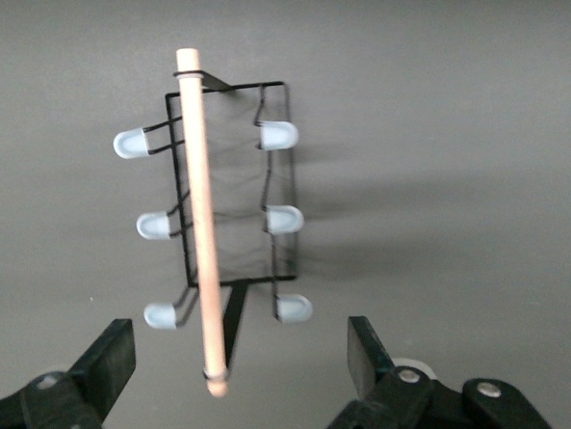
[request] do i go right to grab the rod at (200,216)?
[reply] No.
[request] Which vertical adjustment, up or down in the camera picture, aims the jaws straight at the rod at (200,216)? Use a full sentence.
[reply] Pointing the TCP at the rod at (200,216) means moving it in the image up.
[request] Would moving the gripper 40 millimetres in its pointing direction leave it still before the rod at (200,216)?
[reply] Yes.
